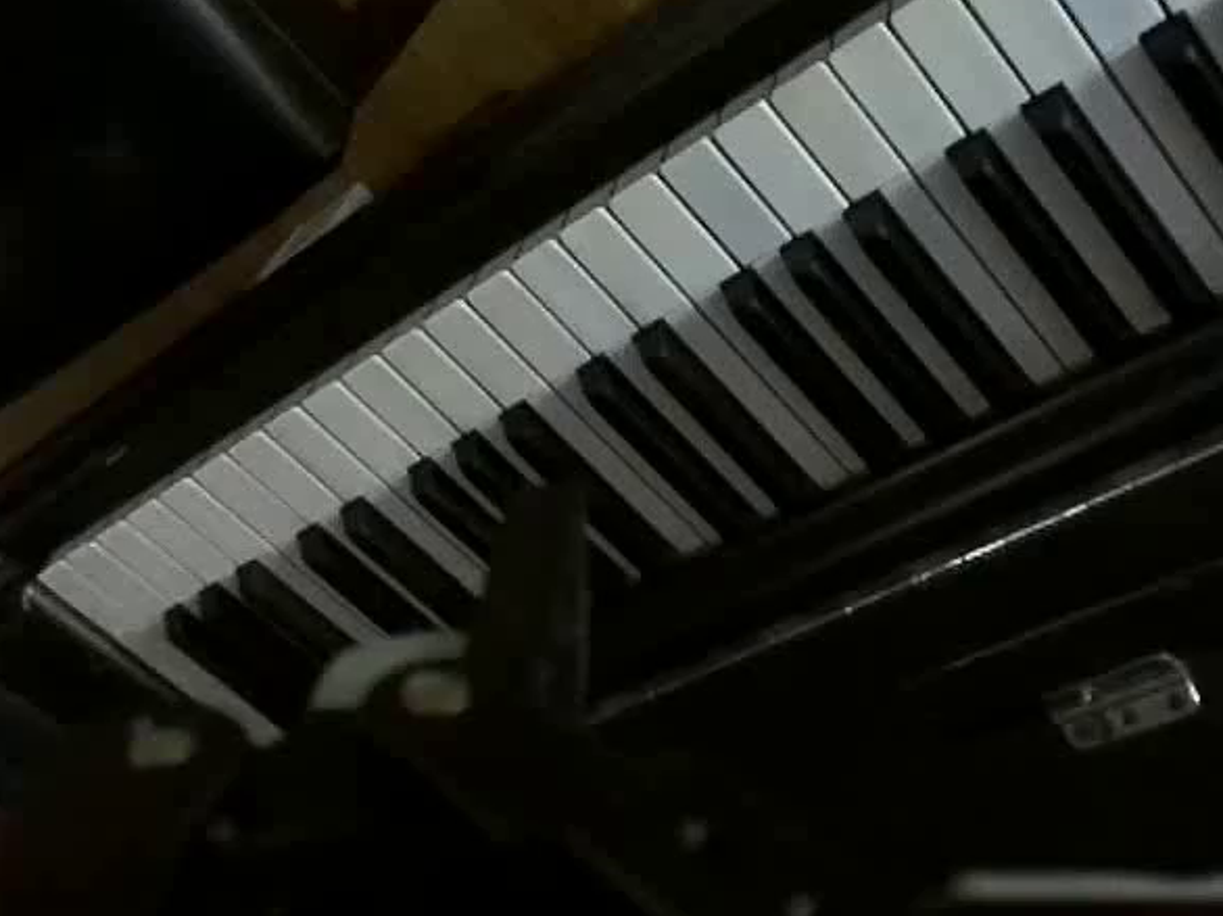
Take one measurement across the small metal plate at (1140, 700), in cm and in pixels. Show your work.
True size ≈ 5.1 cm
Edge pixels: (1060, 728), (1191, 678)
Size in pixels = √((1191 - 1060)² + (728 - 678)²) = 140 px
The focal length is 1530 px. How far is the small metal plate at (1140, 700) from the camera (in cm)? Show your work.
Depth = focal length · true size / size in pixels = 1530 · 5.1 / 140 = 55.7 cm
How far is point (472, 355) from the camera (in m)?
0.57
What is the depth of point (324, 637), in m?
0.68
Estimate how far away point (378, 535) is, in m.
0.63
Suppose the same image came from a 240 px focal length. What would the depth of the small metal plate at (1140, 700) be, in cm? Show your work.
Depth = focal length · true size / size in pixels = 240 · 5.1 / 140 = 8.7 cm
